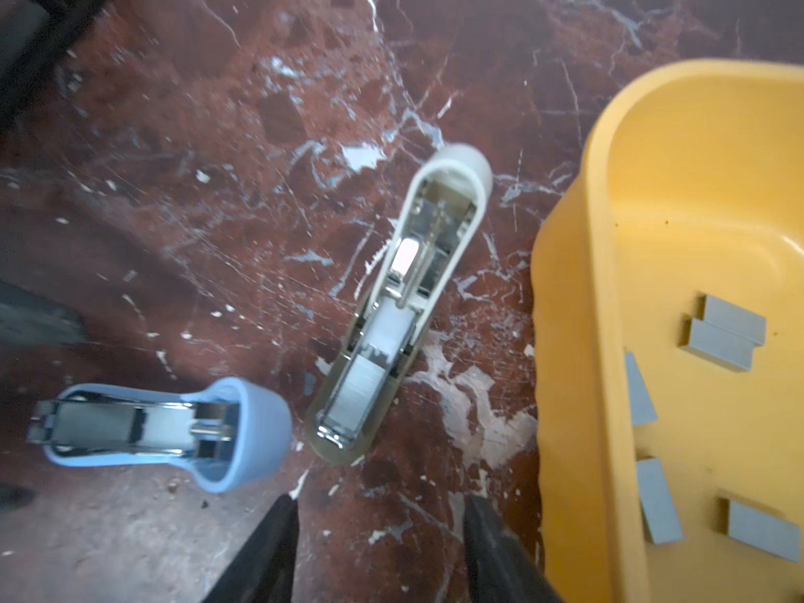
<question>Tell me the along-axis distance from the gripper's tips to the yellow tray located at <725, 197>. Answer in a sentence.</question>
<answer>The approach-axis offset between the TCP and the yellow tray located at <725, 197> is 9.3 centimeters.</answer>
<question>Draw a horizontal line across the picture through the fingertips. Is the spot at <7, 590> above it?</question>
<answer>No.</answer>
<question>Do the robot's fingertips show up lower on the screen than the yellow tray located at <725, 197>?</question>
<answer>Yes.</answer>
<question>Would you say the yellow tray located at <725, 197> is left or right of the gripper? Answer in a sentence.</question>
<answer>For alignment with the yellow tray located at <725, 197>, the direction of travel is right.</answer>
